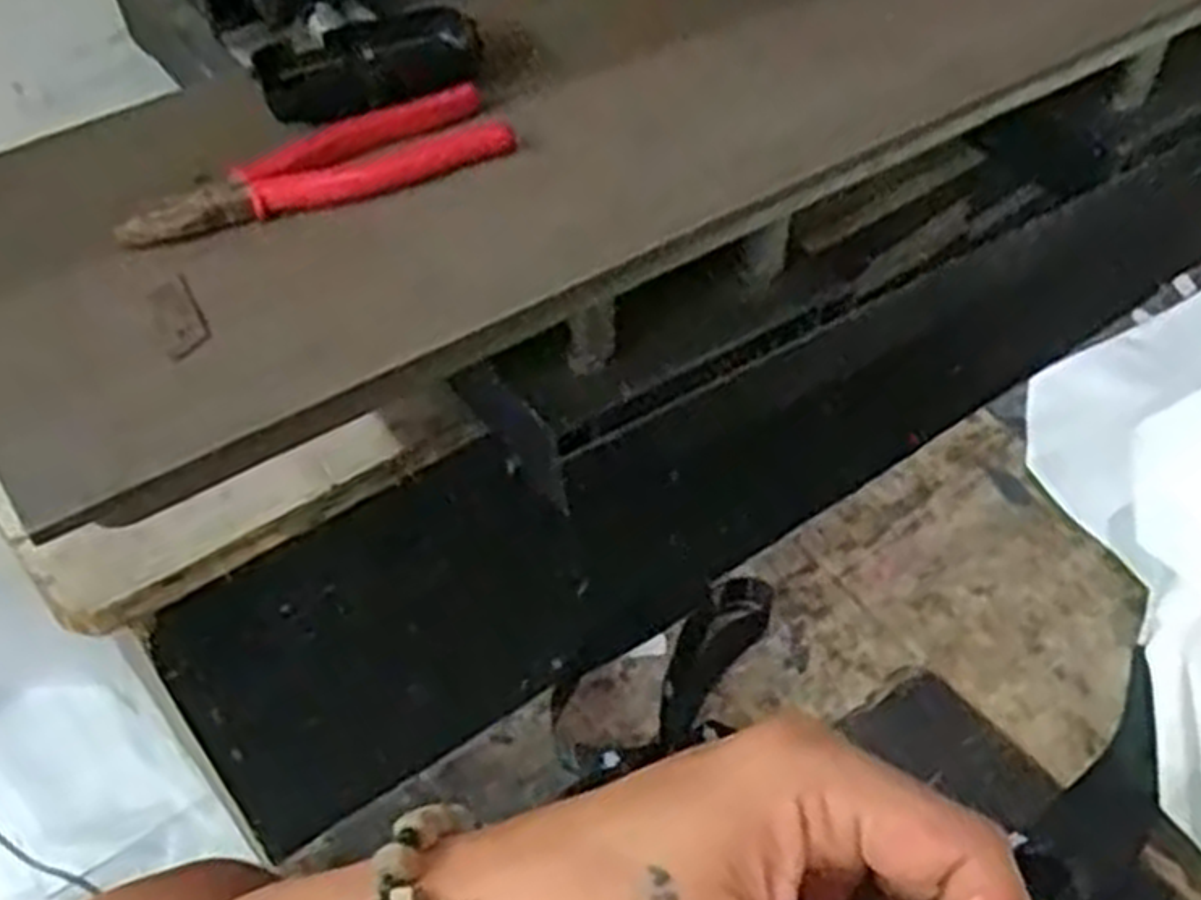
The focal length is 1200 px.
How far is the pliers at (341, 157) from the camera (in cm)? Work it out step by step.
Edges: (116, 238), (497, 117)
Real size parallel to the image plane ≈ 18.5 cm
Size in pixels = √((497 − 116)² + (238 − 117)²) = 400 px
Distance = focal length × real size ÷ size in pixels = 1200 × 18.5 ÷ 400 = 55.5 cm
